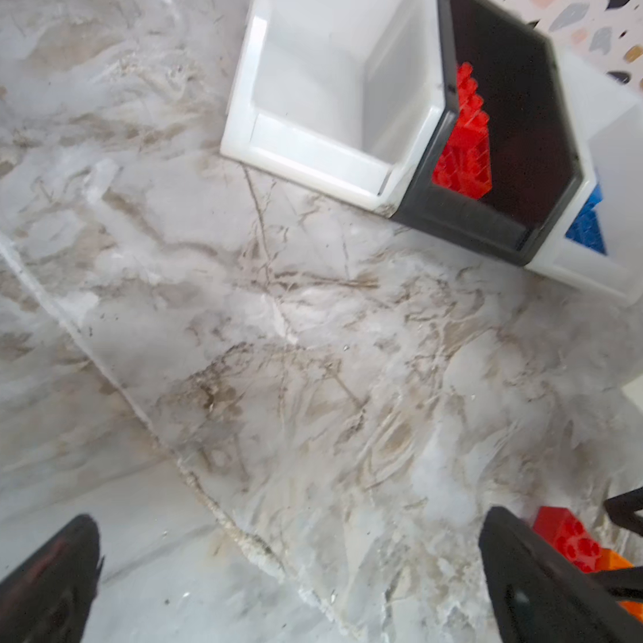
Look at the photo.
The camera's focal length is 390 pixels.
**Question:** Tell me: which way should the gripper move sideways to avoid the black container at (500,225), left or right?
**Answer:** left

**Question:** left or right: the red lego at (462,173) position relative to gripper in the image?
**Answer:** right

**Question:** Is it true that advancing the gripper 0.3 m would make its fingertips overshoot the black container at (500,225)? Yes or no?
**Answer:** yes

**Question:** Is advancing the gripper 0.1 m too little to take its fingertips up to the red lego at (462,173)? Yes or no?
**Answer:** yes

